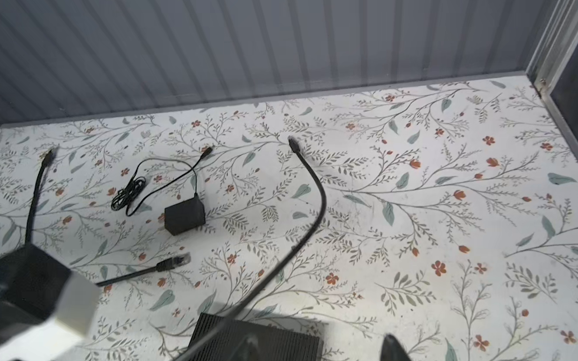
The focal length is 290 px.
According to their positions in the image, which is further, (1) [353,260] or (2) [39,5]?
(2) [39,5]

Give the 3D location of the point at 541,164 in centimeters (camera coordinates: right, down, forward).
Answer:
(34.8, -2.0, 36.6)

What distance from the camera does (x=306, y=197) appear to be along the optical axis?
431 millimetres

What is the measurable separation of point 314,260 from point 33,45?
650 mm

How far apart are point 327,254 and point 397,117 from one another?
0.254 metres

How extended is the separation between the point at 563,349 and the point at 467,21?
1.460 feet

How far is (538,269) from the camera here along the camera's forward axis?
0.299m

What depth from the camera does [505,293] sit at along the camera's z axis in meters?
0.294

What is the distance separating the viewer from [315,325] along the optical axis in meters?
0.329

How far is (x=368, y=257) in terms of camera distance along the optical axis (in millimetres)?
357

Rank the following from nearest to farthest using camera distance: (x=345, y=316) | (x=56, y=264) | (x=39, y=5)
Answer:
(x=56, y=264) < (x=345, y=316) < (x=39, y=5)

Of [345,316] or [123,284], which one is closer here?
[345,316]

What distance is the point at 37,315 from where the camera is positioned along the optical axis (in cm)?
14.2

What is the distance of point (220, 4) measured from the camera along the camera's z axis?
496mm

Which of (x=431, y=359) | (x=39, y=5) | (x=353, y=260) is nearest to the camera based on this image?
(x=431, y=359)

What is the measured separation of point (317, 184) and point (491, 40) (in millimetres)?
383

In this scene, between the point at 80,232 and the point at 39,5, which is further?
the point at 39,5

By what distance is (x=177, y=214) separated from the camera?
0.437m

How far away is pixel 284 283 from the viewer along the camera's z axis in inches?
14.39

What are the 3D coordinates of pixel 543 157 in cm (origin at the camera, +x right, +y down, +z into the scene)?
(35.5, -3.0, 37.1)

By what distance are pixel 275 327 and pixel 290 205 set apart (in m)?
0.163

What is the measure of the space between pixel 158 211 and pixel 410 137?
412 millimetres

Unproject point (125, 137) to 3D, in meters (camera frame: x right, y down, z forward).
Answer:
(-0.316, -0.079, 0.613)
